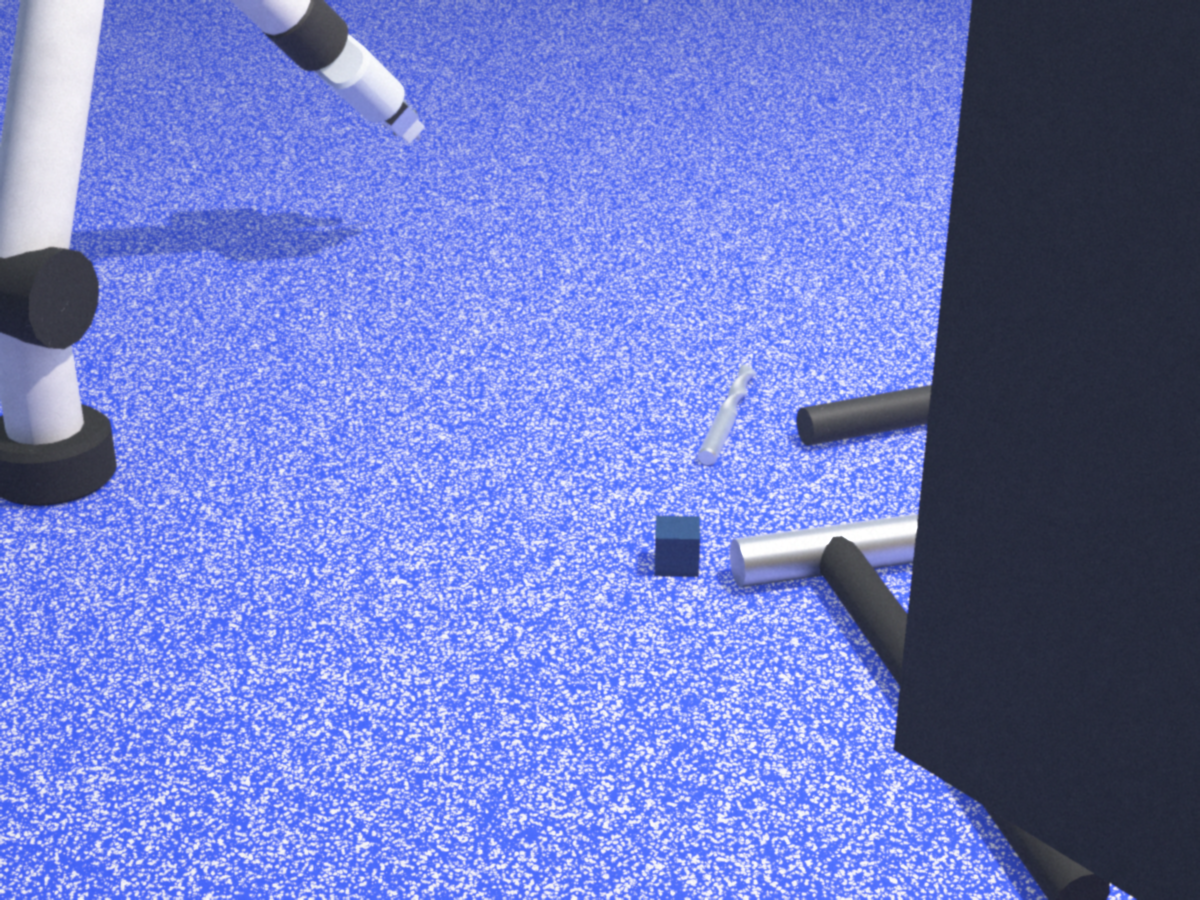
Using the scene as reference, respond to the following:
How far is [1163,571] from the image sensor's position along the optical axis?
55.7 centimetres

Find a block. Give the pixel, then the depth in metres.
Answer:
(677, 546), 0.949 metres

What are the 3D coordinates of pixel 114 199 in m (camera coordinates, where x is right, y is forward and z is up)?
(-0.413, 1.481, 0.213)

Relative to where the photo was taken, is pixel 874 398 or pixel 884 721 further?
pixel 874 398

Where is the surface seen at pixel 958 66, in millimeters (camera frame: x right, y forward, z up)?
(381, 1847, 407)

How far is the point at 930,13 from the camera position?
2.043 meters

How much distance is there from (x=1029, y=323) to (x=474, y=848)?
0.351m

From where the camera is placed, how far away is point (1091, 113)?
1.721 feet

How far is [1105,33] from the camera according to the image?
512mm

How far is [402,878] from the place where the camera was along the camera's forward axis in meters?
0.746

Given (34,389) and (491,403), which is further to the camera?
(491,403)

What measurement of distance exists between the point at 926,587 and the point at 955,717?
0.171ft

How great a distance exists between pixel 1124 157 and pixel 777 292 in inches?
31.08

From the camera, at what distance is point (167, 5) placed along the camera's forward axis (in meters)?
2.063

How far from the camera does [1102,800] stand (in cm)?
60.8

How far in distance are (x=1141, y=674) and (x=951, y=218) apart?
0.538 ft

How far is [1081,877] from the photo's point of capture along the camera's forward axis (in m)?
0.712

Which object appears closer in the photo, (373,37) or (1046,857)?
(1046,857)
